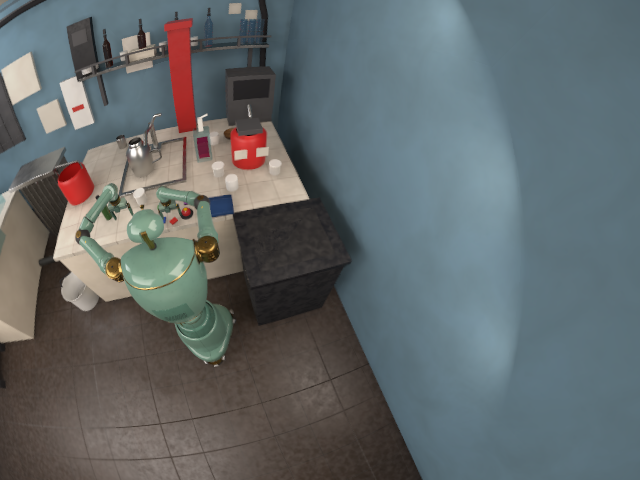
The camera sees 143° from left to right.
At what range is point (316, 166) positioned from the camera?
2243mm

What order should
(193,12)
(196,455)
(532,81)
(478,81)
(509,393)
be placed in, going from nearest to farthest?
(532,81)
(478,81)
(509,393)
(196,455)
(193,12)

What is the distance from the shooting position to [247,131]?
165.6 centimetres

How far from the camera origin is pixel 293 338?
81.99 inches

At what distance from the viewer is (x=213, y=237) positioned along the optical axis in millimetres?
1105

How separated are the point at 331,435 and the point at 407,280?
142.2 centimetres

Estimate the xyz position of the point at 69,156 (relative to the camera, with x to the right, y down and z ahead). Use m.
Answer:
(-3.123, -1.041, 1.971)

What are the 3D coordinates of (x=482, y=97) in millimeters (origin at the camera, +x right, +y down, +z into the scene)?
(593, -520, 701)

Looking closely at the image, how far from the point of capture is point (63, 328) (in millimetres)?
1527

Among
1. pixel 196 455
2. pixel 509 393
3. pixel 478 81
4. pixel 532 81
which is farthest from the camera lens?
pixel 196 455

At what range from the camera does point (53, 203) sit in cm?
140.5

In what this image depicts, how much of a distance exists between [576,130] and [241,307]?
2.432 meters

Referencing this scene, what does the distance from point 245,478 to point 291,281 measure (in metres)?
1.649

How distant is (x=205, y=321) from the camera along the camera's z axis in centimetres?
143.0

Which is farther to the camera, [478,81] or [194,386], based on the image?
[194,386]

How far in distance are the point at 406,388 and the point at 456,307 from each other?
89.8cm

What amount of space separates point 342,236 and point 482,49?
5.393ft

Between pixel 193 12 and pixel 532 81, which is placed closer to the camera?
pixel 532 81

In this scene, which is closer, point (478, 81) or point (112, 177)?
point (478, 81)

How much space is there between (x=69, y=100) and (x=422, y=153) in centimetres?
333.3

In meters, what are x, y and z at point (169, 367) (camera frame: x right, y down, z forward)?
(-1.256, 1.064, 1.697)

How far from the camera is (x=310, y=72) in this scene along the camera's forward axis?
190.8 centimetres

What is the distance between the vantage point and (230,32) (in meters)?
1.887
